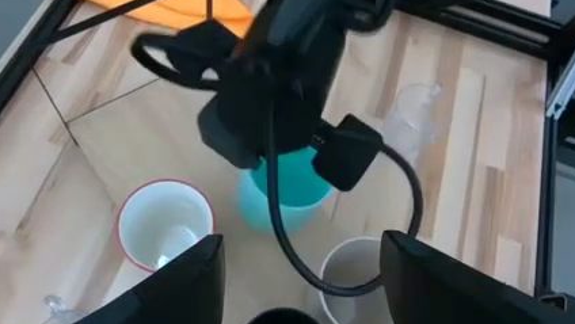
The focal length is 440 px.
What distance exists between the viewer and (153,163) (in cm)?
50.7

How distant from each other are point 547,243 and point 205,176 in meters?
0.464

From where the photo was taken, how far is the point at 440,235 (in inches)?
22.92

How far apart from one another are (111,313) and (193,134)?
1.577ft

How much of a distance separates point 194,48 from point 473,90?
0.508m

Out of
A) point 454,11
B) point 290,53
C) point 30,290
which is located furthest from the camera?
point 454,11

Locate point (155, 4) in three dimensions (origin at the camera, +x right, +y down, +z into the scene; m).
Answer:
(-0.198, -0.234, 0.648)

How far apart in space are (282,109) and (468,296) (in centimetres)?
18.0

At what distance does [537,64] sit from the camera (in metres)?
0.748

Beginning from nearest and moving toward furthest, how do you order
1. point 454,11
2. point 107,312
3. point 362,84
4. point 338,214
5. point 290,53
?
point 107,312
point 290,53
point 338,214
point 362,84
point 454,11

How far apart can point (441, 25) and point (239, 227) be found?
50.3 cm

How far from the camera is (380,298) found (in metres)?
0.424

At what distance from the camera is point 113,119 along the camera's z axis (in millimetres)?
521

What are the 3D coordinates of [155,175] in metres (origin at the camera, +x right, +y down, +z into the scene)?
(-0.154, 0.016, 0.500)

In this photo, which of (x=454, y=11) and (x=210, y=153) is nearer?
(x=210, y=153)

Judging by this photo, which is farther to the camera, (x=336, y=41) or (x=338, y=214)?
(x=338, y=214)

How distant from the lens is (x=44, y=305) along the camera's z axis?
0.460 m

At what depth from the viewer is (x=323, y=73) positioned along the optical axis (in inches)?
9.45

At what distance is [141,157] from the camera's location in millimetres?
507

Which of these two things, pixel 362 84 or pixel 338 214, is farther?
pixel 362 84

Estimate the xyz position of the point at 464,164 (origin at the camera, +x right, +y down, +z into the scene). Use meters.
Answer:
(0.249, 0.004, 0.635)

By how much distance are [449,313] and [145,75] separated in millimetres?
596

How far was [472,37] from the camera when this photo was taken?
750 mm
